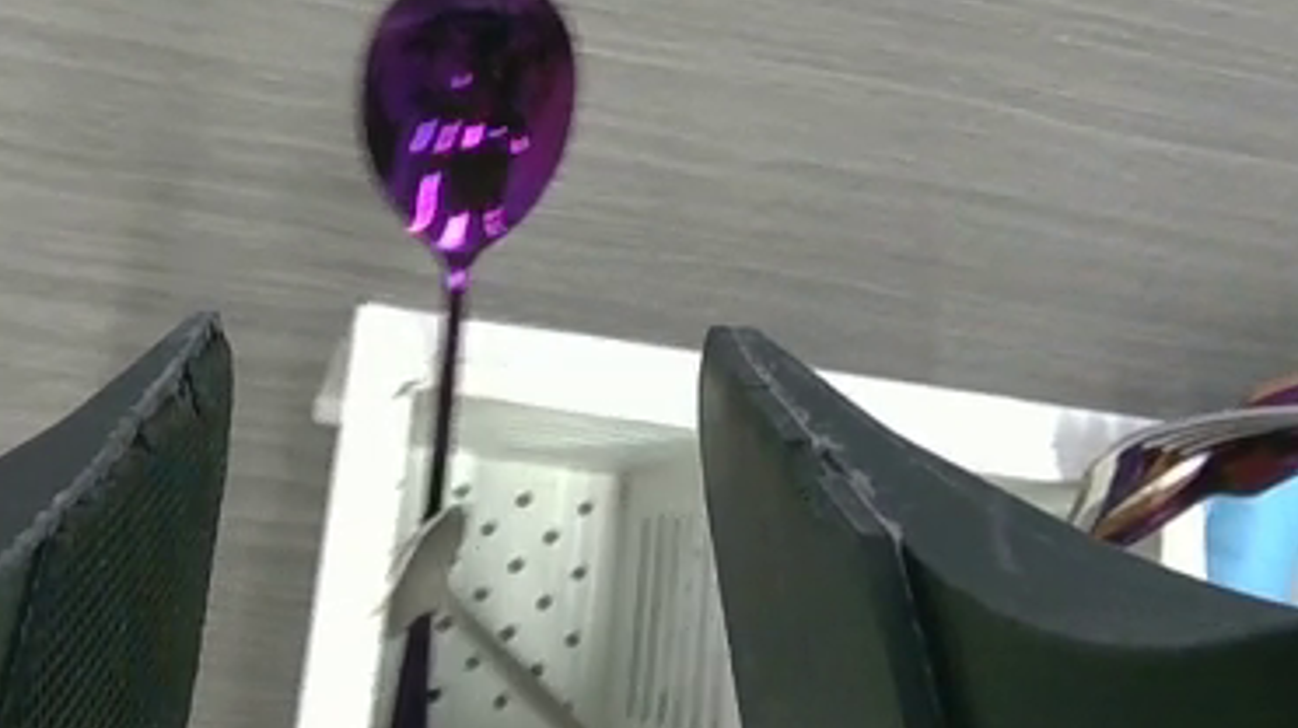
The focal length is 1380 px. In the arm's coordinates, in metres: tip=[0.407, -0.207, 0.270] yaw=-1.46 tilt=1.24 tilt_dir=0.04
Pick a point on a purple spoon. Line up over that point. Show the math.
Purple spoon: at (474, 57)
Spot straight below the gripper: (355, 502)
Offset right in the picture ≈ 0.013 m
Offset up in the picture ≈ 0.068 m
Picture right, in the arm's axes = (cos(yaw), sin(yaw)) = (cos(-1.46), sin(-1.46)) = (0.111, -0.994)
Picture up, in the arm's axes = (-sin(yaw), cos(yaw)) = (0.994, 0.111)
Move = offset right * picture right + offset up * picture up = 0.013 * (0.111, -0.994) + 0.068 * (0.994, 0.111) = (0.069, -0.005) m
New position = tip + move = (0.407, -0.207) + (0.069, -0.005) = (0.476, -0.212) m
Length of the move = sqrt(0.069^2 + (-0.005)^2) = 0.069 m
Lined up already (within 0.02 m)? 0.069 >= 0.02, so no
